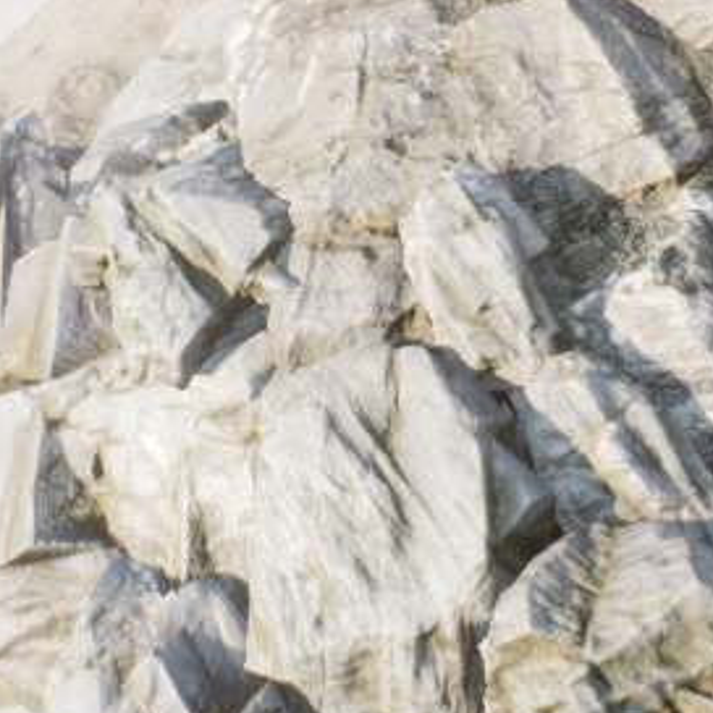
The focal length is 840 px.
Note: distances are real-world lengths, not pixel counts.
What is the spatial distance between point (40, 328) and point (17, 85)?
34733 millimetres

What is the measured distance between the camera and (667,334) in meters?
16.2

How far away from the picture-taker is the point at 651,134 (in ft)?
56.9

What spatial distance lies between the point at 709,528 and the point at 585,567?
2.46 meters

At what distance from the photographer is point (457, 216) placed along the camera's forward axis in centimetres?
1674

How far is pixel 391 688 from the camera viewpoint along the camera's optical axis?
1457 centimetres

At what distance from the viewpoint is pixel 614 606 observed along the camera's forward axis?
13043 millimetres

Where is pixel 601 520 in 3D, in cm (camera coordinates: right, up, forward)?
(385, -248, 1533)

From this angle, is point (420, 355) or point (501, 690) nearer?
point (501, 690)

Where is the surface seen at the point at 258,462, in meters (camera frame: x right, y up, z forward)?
(-2.13, -2.05, 17.80)

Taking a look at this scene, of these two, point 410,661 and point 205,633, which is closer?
point 410,661

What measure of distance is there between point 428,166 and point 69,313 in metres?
9.72

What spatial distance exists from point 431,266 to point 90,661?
10.1 m

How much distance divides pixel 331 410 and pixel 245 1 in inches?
552

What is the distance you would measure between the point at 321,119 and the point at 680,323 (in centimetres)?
913

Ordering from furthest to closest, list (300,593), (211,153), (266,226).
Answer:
(211,153)
(266,226)
(300,593)

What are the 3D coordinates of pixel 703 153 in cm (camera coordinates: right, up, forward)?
(673, 417, 1742)

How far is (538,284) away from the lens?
16852mm

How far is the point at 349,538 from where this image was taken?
15308mm

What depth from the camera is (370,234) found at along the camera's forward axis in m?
18.7

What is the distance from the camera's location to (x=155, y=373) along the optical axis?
19068mm

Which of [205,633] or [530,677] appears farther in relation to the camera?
[205,633]

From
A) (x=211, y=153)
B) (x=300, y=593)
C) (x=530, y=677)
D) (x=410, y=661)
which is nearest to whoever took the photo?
(x=530, y=677)
